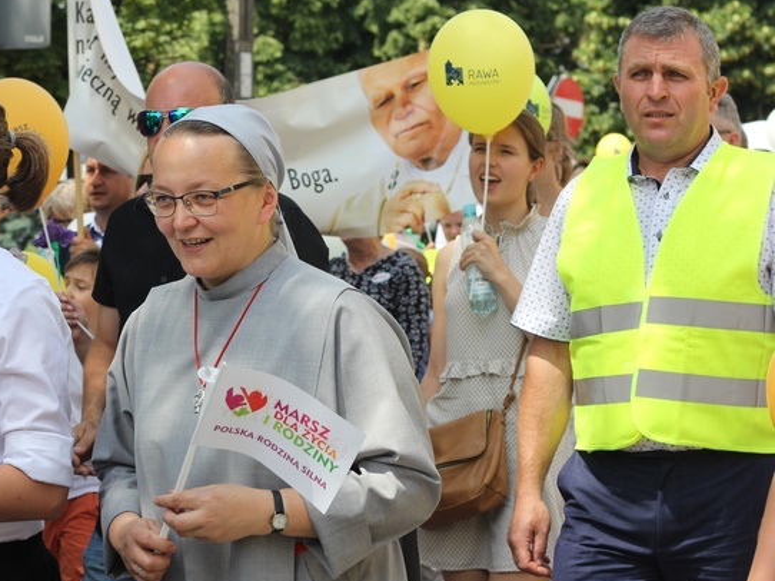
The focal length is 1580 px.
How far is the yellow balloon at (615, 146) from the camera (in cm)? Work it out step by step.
Opposite edges: (595, 151), (632, 143)
Real span ≈ 24.8 cm
Apparent span = √((632 - 595)² + (151 - 143)²) = 38 px
Depth = focal length · real span / apparent span = 1580 · 24.8 / 38 = 1031.2 cm
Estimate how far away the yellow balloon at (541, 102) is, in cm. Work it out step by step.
Opposite edges: (535, 76), (546, 135)
Real span ≈ 27.1 cm
Apparent span = √((546 - 535)² + (135 - 76)²) = 60 px
Depth = focal length · real span / apparent span = 1580 · 27.1 / 60 = 713.6 cm
